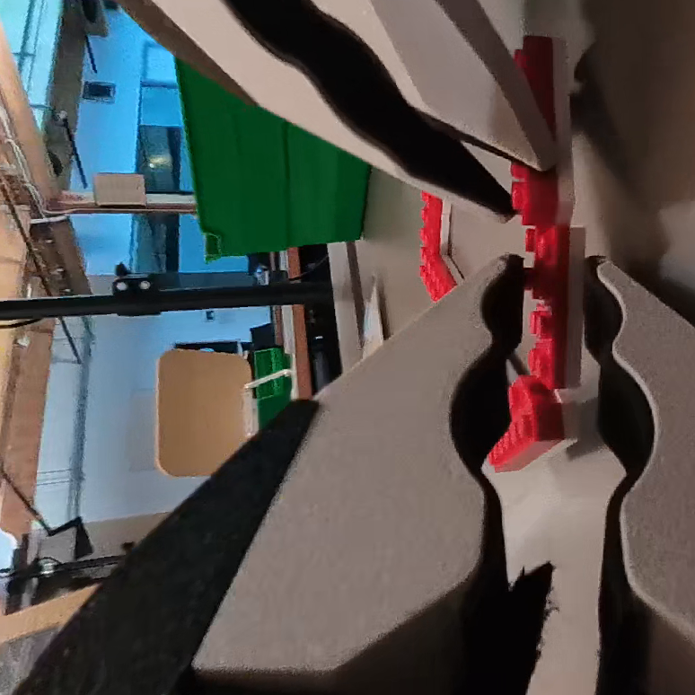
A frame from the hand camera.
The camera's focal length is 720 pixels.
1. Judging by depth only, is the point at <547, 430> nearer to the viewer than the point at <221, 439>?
Yes
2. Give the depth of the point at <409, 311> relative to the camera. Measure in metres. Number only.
0.372
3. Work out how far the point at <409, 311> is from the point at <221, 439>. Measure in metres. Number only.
1.728
